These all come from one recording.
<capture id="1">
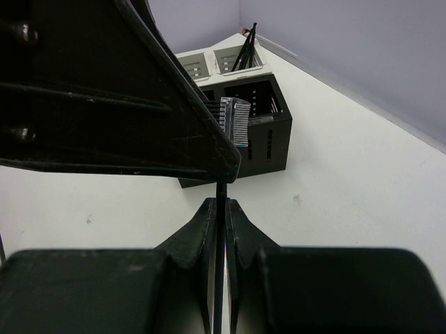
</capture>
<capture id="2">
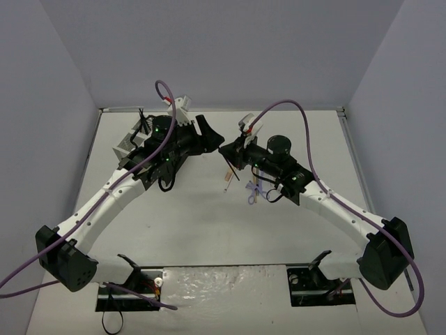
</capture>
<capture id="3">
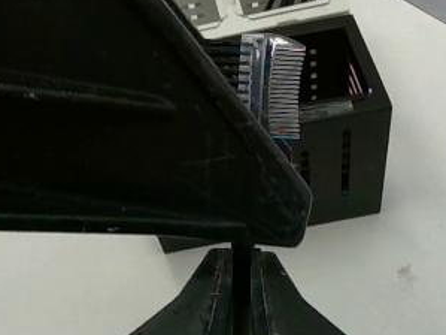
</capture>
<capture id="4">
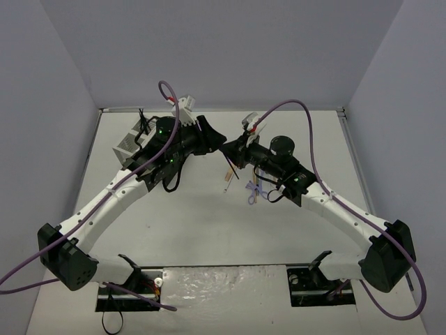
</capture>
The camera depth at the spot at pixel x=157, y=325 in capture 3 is 93 mm.
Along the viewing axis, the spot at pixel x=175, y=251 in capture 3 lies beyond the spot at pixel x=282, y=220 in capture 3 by 382 mm.
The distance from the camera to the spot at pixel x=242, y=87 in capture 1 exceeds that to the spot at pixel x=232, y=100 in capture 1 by 302 mm.
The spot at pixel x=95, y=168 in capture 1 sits 96 mm from the camera.
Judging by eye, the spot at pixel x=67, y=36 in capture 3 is 103 mm from the camera.
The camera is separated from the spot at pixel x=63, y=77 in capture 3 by 105 mm.
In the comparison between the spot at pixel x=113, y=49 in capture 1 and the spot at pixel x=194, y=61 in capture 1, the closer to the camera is the spot at pixel x=113, y=49 in capture 1.
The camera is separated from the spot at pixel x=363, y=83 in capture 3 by 423 mm.
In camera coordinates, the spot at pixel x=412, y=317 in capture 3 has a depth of 433 mm.
